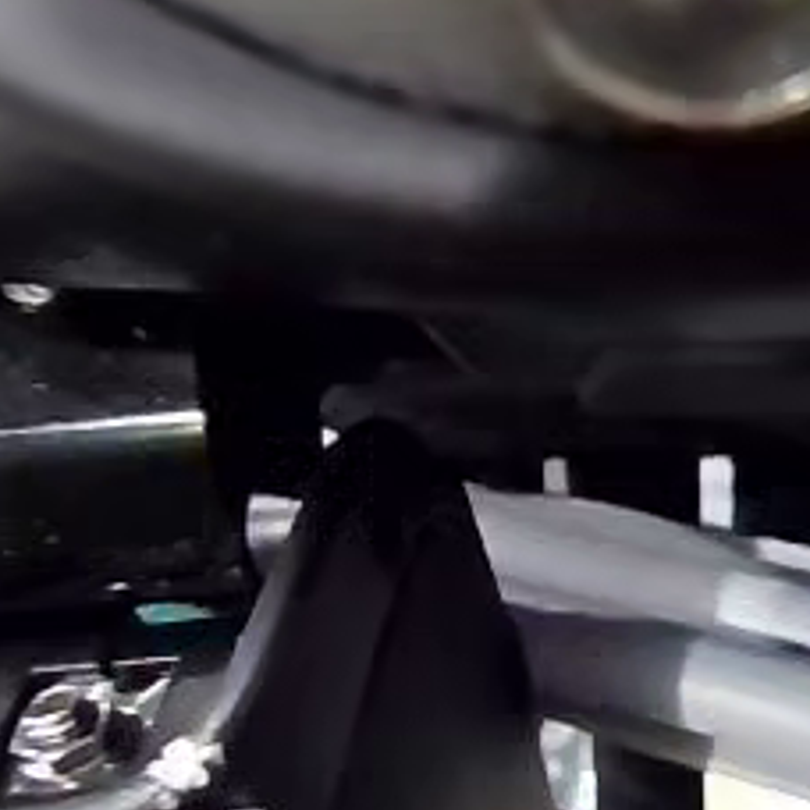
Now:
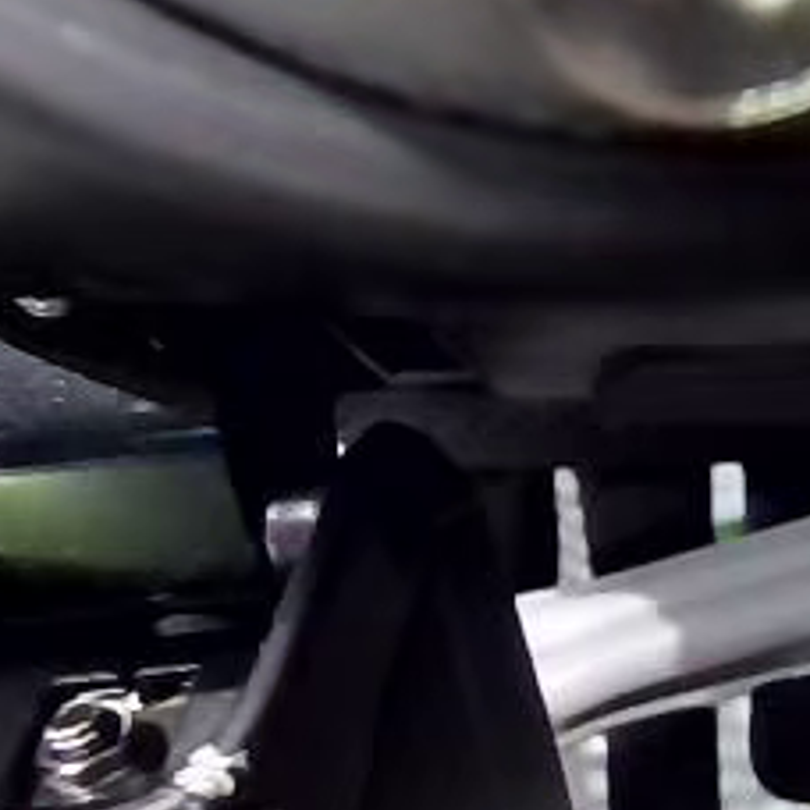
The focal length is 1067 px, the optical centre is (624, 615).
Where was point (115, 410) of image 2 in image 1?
moved
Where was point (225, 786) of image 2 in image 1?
moved
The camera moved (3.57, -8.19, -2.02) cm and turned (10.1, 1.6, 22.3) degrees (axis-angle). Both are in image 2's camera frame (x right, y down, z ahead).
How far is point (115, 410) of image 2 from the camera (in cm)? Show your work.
Same point in image 1: it moved, so can't triangulate
Depth by eye ≈ 6.1 cm
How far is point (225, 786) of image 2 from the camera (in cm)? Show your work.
Same point in image 1: it moved, so can't triangulate
Depth by eye ≈ 5.2 cm
